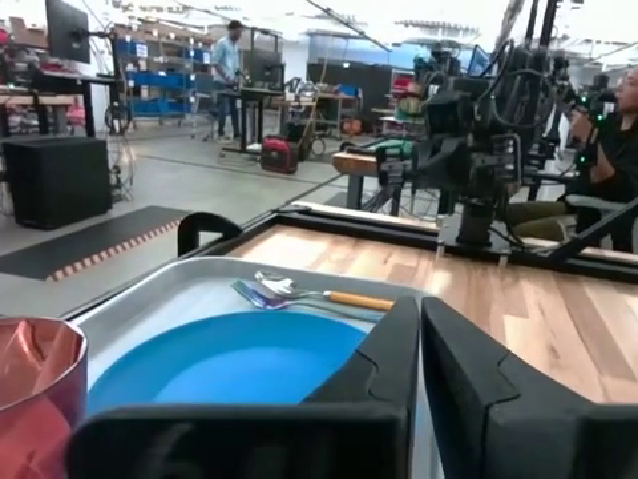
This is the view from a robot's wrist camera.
The spoon at (278, 284) appears at a camera distance of 53.5 centimeters.
The approach depth from the fingertips to the plate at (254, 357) is about 25.2 centimeters.
The lateral move that lines the hand up with the plate is 13.4 centimeters to the left.
Relative to my fingers, the spoon at (278, 284) is on my left.
